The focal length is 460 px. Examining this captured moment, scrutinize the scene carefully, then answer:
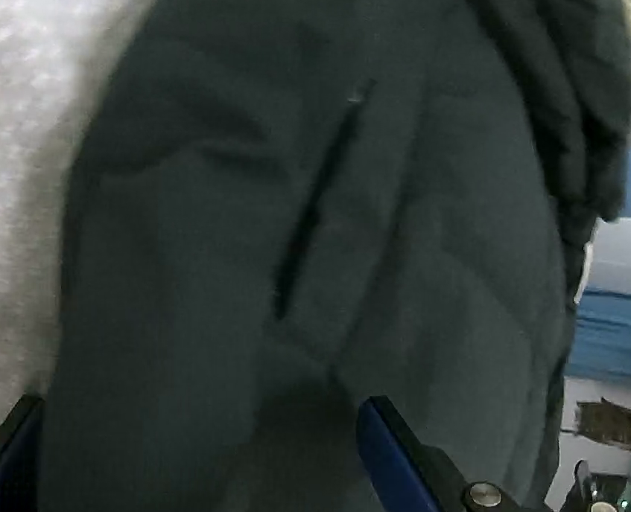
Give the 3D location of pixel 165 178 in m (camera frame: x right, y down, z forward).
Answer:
(-0.034, -0.018, 0.100)

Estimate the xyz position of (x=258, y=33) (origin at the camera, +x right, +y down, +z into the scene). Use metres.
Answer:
(-0.012, -0.058, 0.110)

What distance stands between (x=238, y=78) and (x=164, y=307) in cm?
5.9

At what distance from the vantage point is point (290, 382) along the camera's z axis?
0.412 feet

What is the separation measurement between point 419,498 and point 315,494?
42mm

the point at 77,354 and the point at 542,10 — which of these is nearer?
the point at 77,354

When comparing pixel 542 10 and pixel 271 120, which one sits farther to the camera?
pixel 542 10

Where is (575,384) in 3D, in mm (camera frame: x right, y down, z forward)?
(1317, 588, 1945)

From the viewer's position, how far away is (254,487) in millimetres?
106

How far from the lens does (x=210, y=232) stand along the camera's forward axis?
0.341 ft

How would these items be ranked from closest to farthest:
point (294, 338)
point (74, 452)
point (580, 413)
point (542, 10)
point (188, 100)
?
point (74, 452) → point (188, 100) → point (294, 338) → point (542, 10) → point (580, 413)

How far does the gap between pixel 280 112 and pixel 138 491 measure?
0.10 meters

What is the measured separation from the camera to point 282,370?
12.4 centimetres

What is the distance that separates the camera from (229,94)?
106 millimetres

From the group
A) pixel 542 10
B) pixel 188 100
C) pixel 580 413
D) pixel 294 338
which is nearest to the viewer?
pixel 188 100

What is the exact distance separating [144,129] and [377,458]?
10.0 centimetres

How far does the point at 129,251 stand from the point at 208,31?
61 millimetres

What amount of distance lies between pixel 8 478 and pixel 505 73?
293mm

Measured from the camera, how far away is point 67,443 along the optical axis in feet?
0.27

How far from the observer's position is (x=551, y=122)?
0.29 meters

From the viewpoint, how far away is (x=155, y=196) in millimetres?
98

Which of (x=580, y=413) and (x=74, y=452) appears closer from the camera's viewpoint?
(x=74, y=452)

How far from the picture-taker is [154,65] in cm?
10.3
